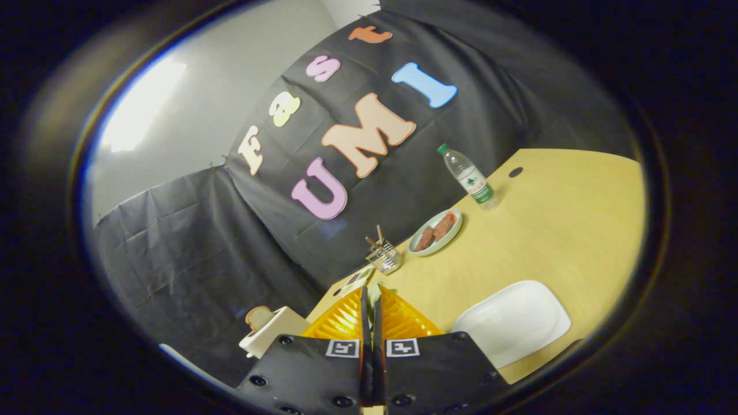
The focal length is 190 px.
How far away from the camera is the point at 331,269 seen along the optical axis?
3.544 feet

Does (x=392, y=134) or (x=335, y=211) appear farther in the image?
(x=335, y=211)

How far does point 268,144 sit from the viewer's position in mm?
942

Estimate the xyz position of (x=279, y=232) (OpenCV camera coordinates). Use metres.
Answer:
(-0.598, 0.128, 1.086)

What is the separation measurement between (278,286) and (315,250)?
339 mm

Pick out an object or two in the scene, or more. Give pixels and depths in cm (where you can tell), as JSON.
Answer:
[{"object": "orange ribbed tray", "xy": [403, 322], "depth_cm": 9.0}, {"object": "white square plate", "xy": [512, 325]}, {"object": "white toaster", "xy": [270, 334], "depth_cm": 30.5}, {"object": "small card", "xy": [357, 279]}, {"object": "water bottle", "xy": [470, 178]}, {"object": "yellow wooden table", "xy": [564, 230]}]

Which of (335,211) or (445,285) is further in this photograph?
(335,211)

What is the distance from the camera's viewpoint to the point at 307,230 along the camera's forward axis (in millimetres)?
1043

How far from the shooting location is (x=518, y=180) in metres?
0.444

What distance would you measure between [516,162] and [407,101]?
1.813ft

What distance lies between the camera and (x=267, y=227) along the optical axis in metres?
1.098

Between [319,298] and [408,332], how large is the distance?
1142 mm

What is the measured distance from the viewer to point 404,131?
75.0cm

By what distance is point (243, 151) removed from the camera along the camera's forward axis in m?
1.011

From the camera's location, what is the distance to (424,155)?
2.508ft

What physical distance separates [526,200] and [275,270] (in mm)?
1214

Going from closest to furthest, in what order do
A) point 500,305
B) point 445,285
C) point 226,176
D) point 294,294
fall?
point 500,305
point 445,285
point 294,294
point 226,176

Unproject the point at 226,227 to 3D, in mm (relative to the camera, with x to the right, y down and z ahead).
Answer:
(-919, 88, 905)
